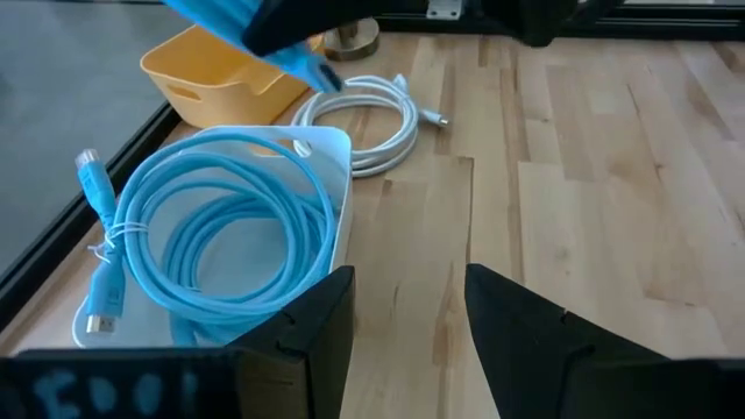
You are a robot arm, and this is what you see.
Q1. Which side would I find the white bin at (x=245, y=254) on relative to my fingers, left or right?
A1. left

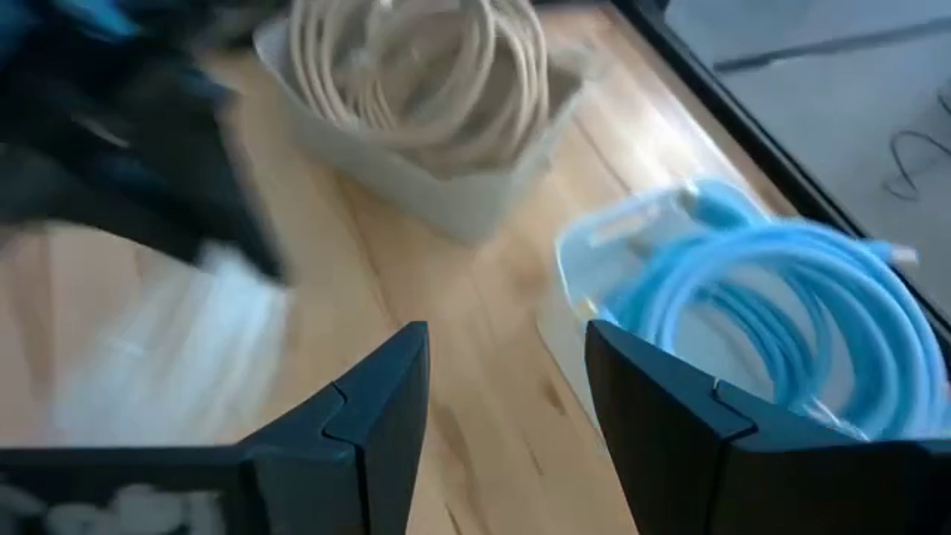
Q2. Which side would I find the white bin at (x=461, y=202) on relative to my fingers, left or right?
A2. left

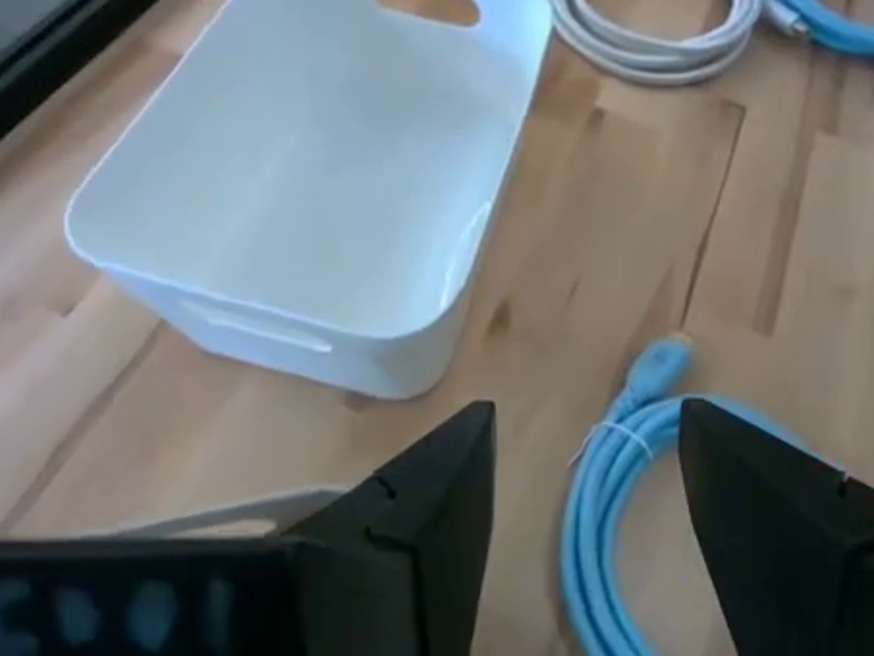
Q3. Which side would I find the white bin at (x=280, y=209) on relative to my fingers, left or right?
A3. left

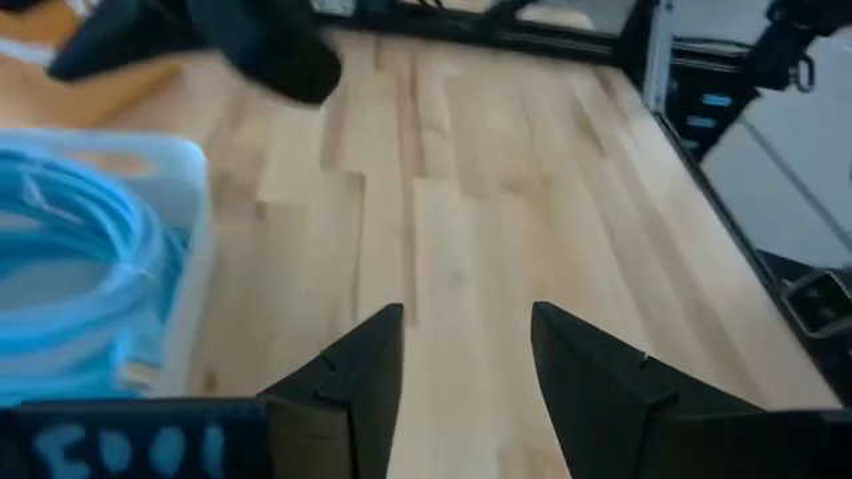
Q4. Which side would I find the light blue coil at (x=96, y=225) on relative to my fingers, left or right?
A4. left

